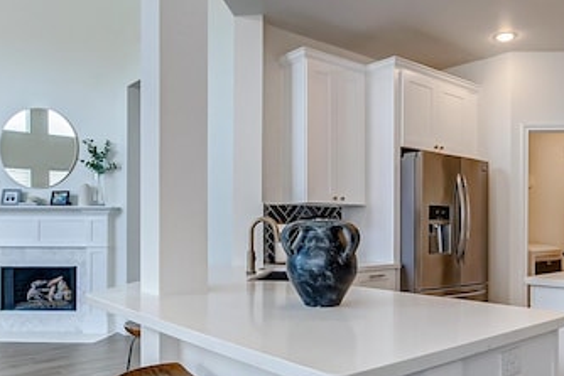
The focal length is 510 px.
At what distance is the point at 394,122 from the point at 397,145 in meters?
0.18

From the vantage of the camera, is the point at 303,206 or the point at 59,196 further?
the point at 59,196

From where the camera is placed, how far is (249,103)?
12.4 ft

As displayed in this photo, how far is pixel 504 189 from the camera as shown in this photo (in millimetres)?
4306

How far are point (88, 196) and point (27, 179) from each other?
0.69 m

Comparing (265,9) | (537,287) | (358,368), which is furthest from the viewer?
(265,9)

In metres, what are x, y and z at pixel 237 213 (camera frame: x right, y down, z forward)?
(-0.30, 0.19, 3.70)

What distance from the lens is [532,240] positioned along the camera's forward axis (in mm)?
5549

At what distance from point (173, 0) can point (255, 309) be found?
1.26 meters

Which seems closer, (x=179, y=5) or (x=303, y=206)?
(x=179, y=5)

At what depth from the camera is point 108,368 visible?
4338mm

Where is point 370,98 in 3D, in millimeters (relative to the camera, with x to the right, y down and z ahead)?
(722, -706, 4094)

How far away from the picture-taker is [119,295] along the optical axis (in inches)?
81.0

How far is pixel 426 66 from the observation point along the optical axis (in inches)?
179

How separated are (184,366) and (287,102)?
2386mm

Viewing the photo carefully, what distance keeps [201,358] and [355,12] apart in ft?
8.83

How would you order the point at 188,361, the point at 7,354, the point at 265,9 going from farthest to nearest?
the point at 7,354 > the point at 265,9 > the point at 188,361

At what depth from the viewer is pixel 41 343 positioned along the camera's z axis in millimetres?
5349

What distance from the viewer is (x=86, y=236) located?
5.85 m

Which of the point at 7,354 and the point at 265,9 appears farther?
the point at 7,354

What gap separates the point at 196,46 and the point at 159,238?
787 millimetres

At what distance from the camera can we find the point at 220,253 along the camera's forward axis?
3982mm

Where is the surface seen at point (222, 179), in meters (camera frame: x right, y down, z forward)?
(-0.43, -0.05, 3.94)
